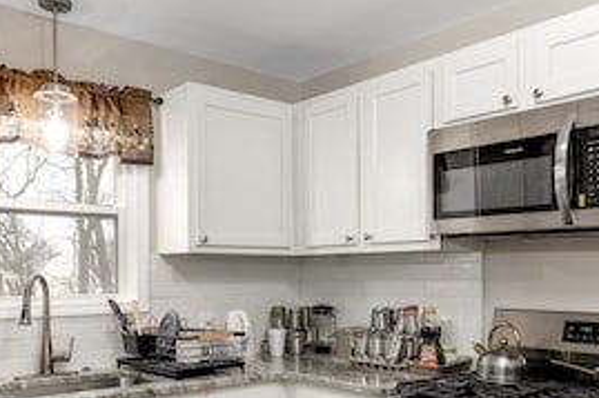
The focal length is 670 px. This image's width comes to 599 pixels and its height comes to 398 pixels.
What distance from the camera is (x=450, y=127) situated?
2664 millimetres

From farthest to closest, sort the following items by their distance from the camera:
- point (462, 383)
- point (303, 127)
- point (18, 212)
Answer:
point (303, 127) > point (18, 212) > point (462, 383)

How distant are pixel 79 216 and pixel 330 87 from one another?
1.59 m

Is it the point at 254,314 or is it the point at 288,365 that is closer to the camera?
the point at 288,365

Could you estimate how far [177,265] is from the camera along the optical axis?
3.34 meters

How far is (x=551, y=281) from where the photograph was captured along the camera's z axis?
8.76ft

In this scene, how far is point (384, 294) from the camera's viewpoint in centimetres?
334

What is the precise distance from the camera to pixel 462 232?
2569mm

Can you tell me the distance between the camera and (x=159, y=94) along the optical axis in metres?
3.37

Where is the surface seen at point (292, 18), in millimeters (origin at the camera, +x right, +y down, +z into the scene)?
(-32, -800, 3134)

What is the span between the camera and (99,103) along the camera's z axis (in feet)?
10.1

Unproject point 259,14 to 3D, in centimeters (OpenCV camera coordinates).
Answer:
(-18, -81, 308)

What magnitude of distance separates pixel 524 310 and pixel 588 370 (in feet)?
1.32

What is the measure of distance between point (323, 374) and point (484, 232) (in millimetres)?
871

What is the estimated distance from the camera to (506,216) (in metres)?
2.42

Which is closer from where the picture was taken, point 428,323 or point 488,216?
point 488,216

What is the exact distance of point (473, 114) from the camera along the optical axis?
8.74 feet

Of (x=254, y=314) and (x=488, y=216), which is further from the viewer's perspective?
(x=254, y=314)

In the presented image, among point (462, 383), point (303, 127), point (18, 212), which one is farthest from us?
point (303, 127)

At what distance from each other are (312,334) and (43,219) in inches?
59.1

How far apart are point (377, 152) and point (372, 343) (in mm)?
864

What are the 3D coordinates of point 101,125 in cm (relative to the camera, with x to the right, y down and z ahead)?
(-90, -32, 307)

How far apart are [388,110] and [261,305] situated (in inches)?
51.9
